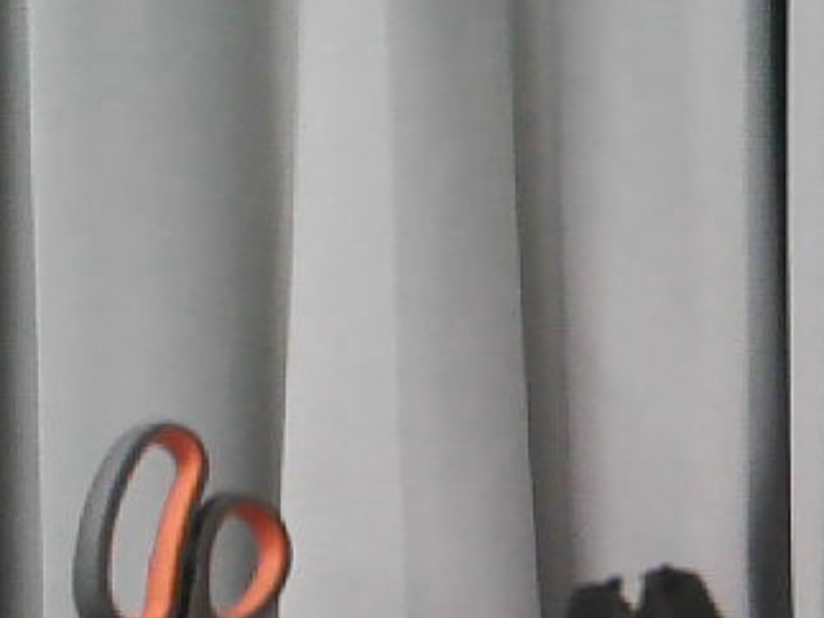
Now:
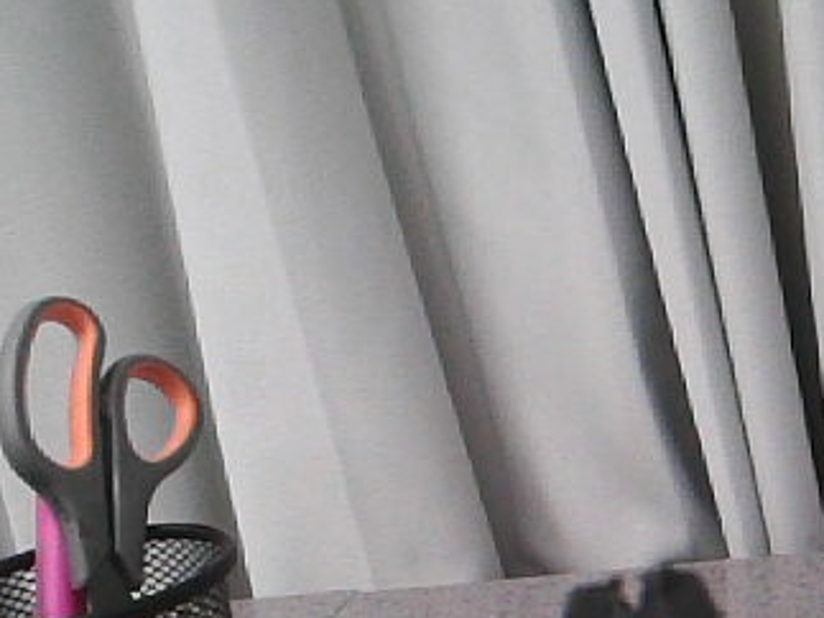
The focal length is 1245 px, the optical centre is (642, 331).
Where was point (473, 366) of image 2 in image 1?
[564, 509]
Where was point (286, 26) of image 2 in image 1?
[457, 123]
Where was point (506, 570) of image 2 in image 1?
out of view
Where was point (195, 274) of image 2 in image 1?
[297, 353]
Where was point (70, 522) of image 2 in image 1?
out of view
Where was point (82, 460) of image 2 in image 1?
out of view
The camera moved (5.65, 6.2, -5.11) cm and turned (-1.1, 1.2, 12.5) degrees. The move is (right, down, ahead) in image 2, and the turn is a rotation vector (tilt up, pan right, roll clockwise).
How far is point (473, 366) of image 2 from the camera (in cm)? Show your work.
In image 1: (564, 509)
Lens distortion: small
With the camera's turn undone = (564, 509) rotated by (1.1, -1.2, -12.5) degrees = (576, 501)
Parallax in y = 501 − 366 = 135 px
Pixels from centre = 501 − 331 = 170 px
Depth = (focal length × move down − pixels from centre × move ahead) ÷ parallax = (1245 × 6.2 − 170 × (-5.11)) ÷ 135 = (7719 − (-868.7)) ÷ 135 = 8587.7 ÷ 135 = 63.6 cm
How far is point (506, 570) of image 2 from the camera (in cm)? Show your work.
In image 1: out of view, so can't triangulate
Estimated depth ≈ 64.9 cm
